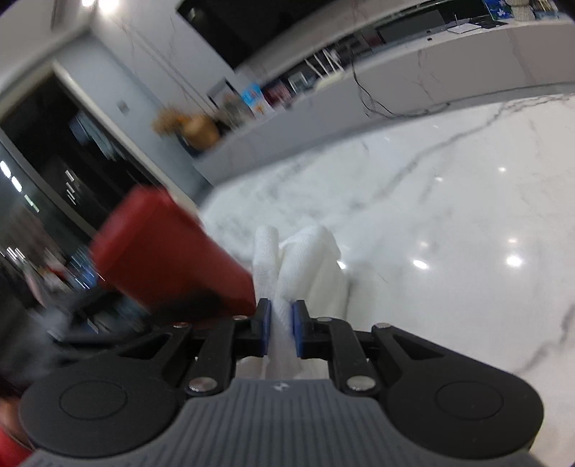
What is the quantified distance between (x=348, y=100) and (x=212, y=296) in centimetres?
147.4

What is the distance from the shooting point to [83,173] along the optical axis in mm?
2351

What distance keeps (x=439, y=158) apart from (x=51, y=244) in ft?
10.97

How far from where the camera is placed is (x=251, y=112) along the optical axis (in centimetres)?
191.7

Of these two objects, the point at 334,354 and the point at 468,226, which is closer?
the point at 334,354

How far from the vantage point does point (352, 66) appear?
1250mm

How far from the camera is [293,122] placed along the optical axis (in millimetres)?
1605

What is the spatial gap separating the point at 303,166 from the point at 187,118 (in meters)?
2.27

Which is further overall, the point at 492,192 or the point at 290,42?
the point at 290,42

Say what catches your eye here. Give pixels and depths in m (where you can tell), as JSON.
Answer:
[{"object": "folded white cloth", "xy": [306, 259]}, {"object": "container", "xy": [169, 255], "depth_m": 0.135}]

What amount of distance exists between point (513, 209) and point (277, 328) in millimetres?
217

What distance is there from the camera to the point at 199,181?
274.2 cm

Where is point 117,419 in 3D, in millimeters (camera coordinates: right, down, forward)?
(-33, 36, 38)

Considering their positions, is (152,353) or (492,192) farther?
(492,192)

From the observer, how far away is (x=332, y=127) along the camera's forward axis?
59.38 inches

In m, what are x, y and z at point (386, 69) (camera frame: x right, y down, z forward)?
(0.511, -0.854, 1.060)

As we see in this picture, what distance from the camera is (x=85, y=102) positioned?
1.90 metres

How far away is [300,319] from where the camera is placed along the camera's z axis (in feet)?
0.34
